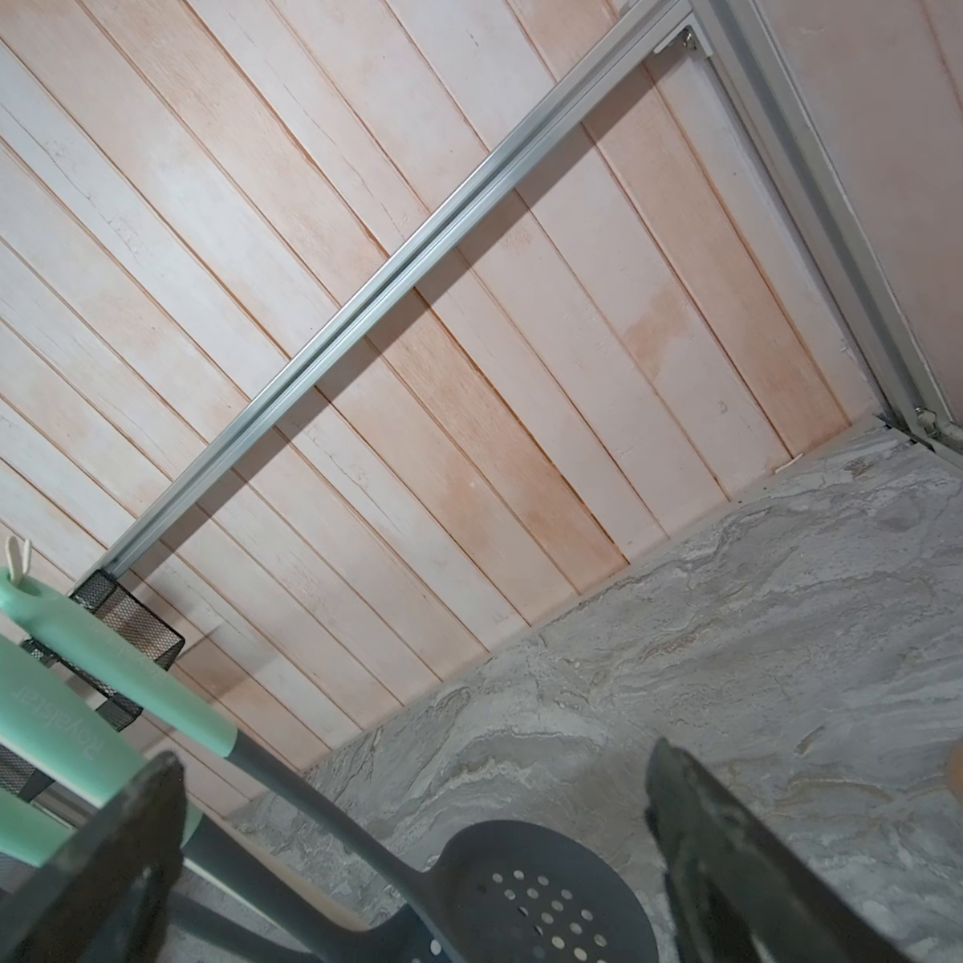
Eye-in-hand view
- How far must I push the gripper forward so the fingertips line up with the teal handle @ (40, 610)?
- 9.1 cm.
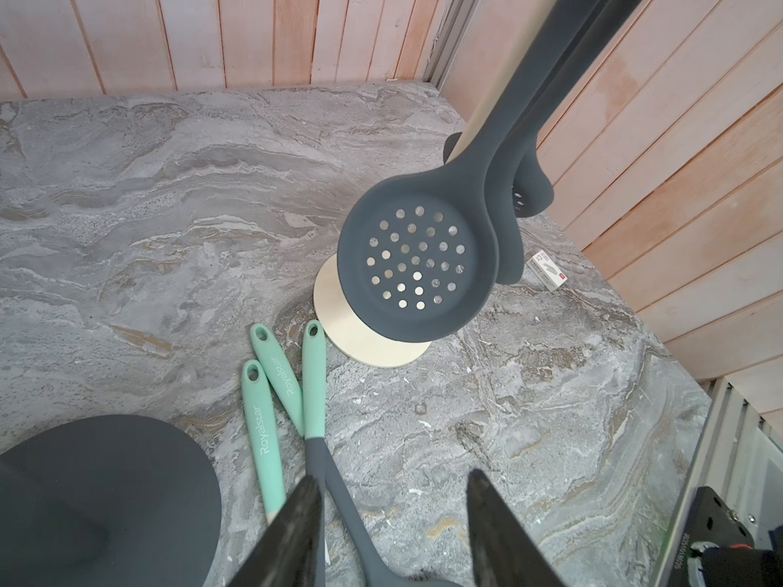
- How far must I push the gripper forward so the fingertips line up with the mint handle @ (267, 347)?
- 17.2 cm.
